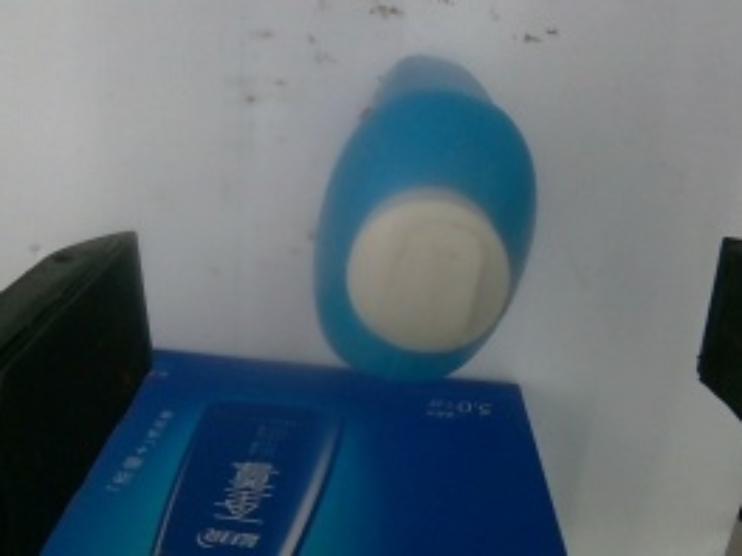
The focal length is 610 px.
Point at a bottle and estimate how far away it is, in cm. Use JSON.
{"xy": [427, 232], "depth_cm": 11.7}
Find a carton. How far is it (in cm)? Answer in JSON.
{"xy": [328, 472], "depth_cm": 26.6}
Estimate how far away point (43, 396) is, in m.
0.068
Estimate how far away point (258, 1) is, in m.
0.291
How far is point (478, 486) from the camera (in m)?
0.261
